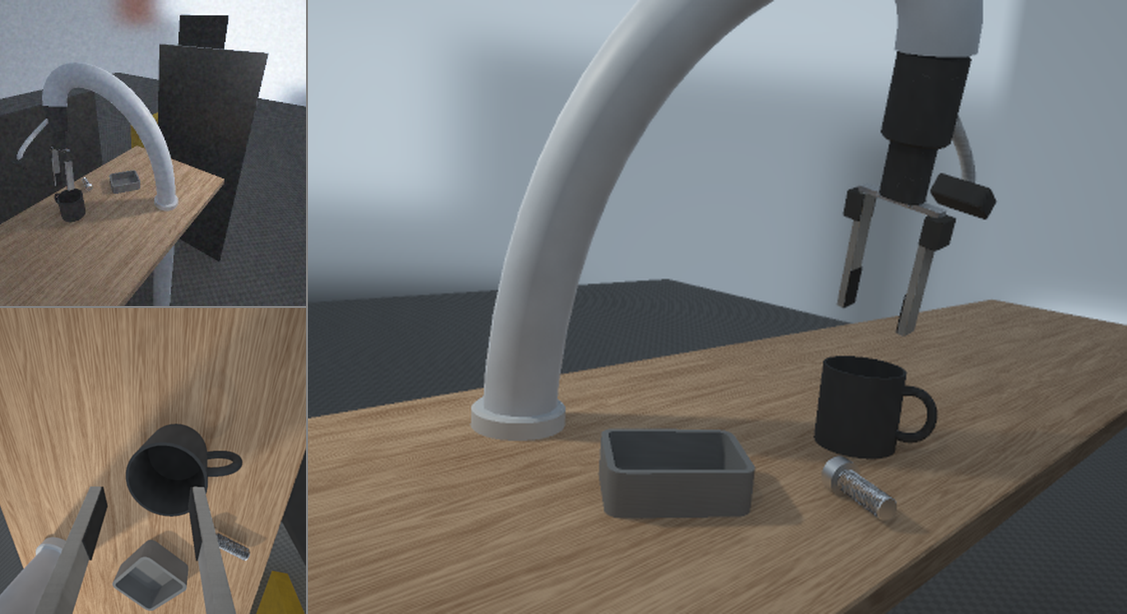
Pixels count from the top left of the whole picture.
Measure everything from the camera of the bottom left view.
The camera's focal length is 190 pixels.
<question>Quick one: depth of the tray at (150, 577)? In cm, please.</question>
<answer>That's 37.6 cm.</answer>
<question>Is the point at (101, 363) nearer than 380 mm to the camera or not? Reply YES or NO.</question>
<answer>YES.</answer>
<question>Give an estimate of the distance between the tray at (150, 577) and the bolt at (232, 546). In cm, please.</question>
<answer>Just about 18.8 cm.</answer>
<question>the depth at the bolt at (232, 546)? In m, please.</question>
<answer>0.277 m or so.</answer>
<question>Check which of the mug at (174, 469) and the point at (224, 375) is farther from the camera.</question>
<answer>That would be the mug at (174, 469).</answer>
